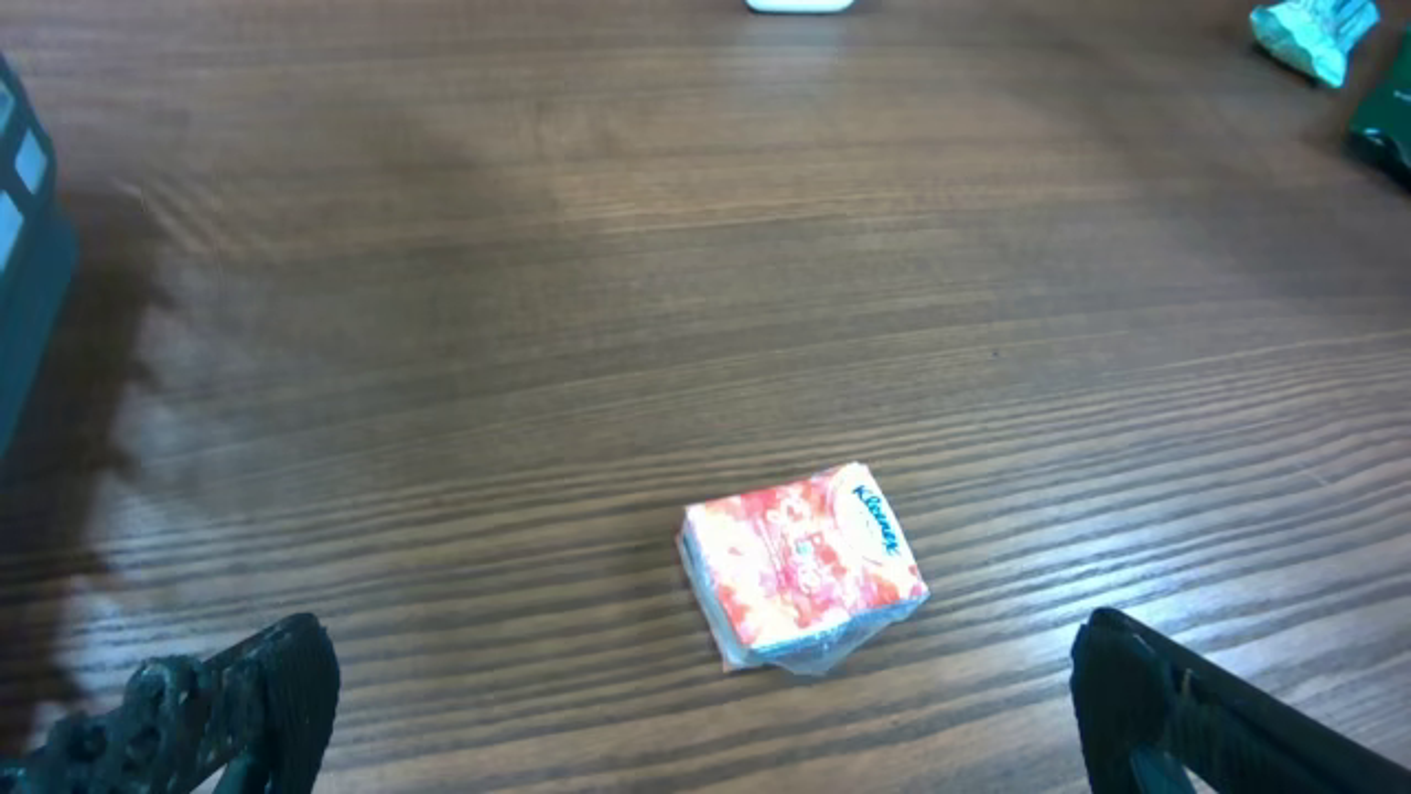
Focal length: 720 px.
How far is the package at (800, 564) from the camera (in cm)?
25.5
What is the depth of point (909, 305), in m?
0.350
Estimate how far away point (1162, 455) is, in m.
0.327
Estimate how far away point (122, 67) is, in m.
0.345
